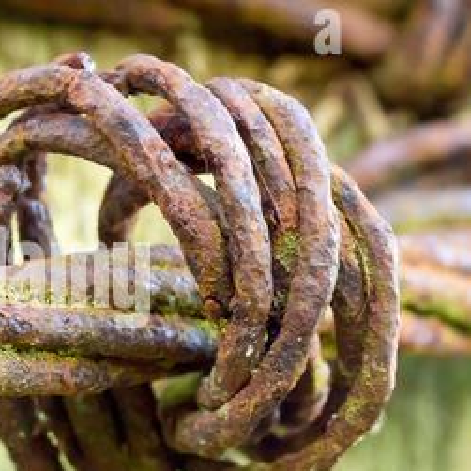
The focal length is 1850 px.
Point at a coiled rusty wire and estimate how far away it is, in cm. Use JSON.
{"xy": [231, 258], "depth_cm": 16.8}
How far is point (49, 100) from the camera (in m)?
0.175
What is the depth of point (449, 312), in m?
0.217
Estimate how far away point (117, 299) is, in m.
0.174
